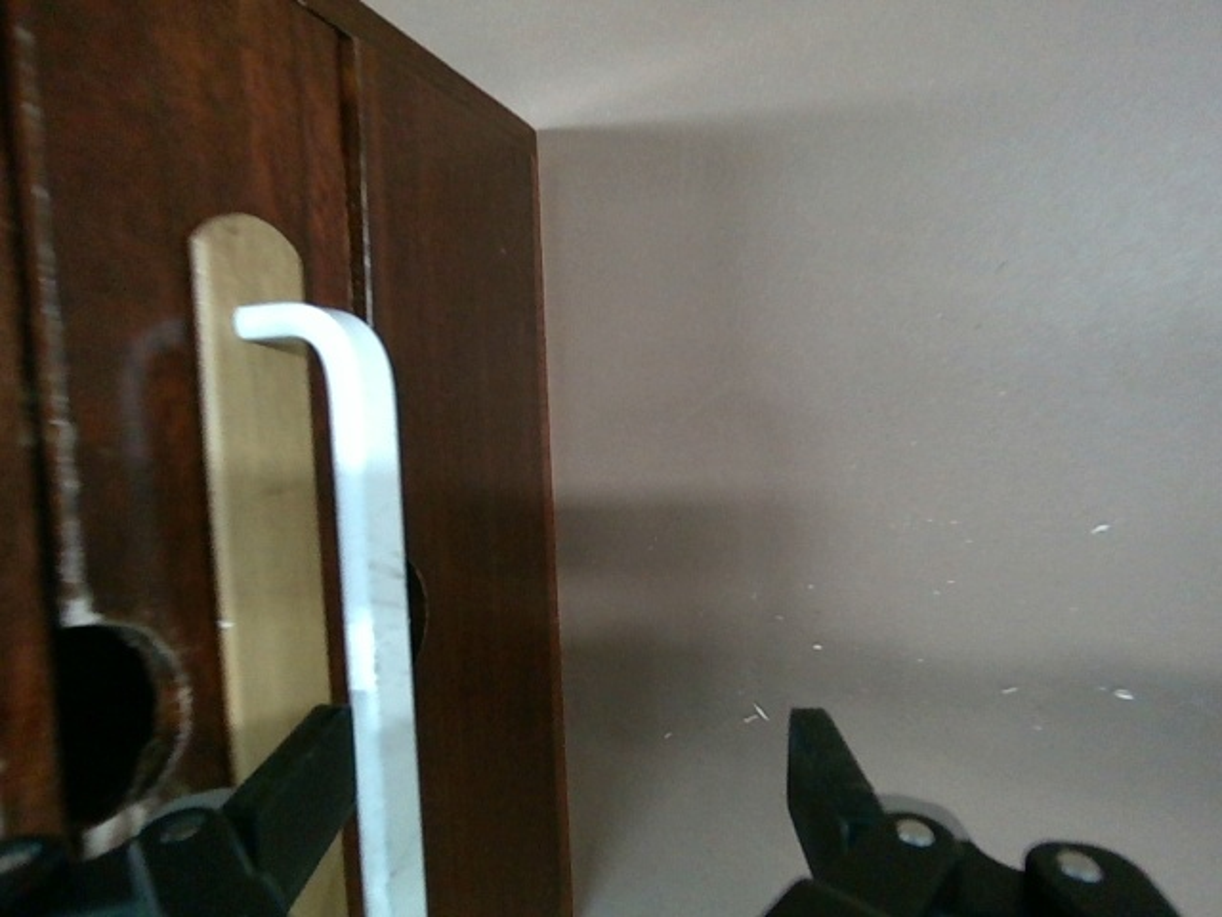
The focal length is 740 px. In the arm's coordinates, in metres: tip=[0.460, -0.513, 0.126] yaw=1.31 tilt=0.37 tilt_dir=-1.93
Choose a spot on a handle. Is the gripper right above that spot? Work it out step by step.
Handle: pixel (350, 352)
Spot straight below the gripper: (714, 607)
Error right in the image ~ -0.037 m
Error up in the image ~ 0.087 m
Image right, in the arm's axes = (cos(yaw), sin(yaw)) = (cos(1.31), sin(1.31)) = (0.258, 0.966)
Image up, in the arm's axes = (-sin(yaw), cos(yaw)) = (-0.966, 0.258)
Move = error right * image right + error up * image up = -0.037 * (0.258, 0.966) + 0.087 * (-0.966, 0.258) = (-0.094, -0.013) m
New position = tip + move = (0.460, -0.513) + (-0.094, -0.013) = (0.366, -0.526) m
Length of the move = sqrt((-0.094)**2 + (-0.013)**2) = 0.095 m
Lined up (within 0.02 m)? 0.095 >= 0.02, so no
